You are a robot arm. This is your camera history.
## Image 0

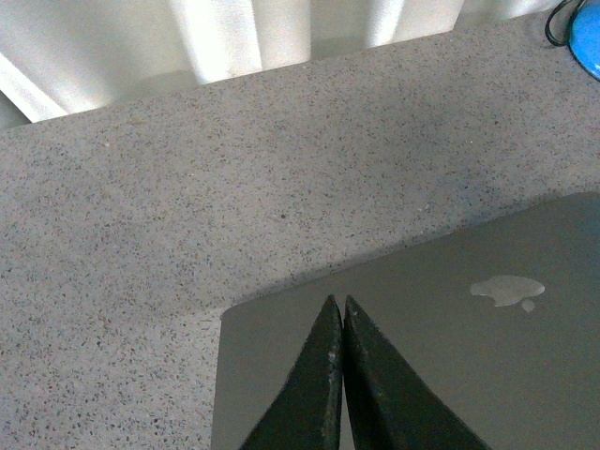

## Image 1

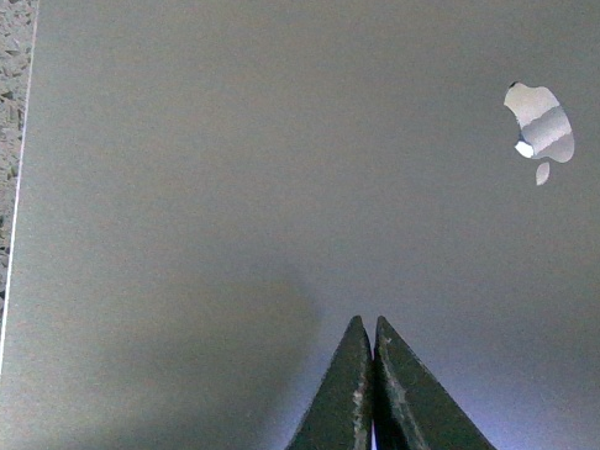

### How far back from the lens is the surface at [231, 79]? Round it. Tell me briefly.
4 in, roughly.

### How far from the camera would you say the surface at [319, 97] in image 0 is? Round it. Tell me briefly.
It's roughly 14 in from the lens.

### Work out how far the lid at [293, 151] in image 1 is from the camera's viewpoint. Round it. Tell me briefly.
4 in or so.

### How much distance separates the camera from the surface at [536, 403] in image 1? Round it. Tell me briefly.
The depth is 5 in.

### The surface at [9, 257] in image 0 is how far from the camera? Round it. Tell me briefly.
12 in, roughly.

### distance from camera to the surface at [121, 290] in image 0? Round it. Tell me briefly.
I'd estimate 11 in.

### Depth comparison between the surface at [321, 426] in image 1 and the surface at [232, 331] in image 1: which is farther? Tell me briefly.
It's the surface at [232, 331] in image 1.

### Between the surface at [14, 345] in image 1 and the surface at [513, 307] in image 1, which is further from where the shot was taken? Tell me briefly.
The farther one is the surface at [513, 307] in image 1.

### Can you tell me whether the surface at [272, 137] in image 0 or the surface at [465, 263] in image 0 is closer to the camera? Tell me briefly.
The surface at [465, 263] in image 0, I think.

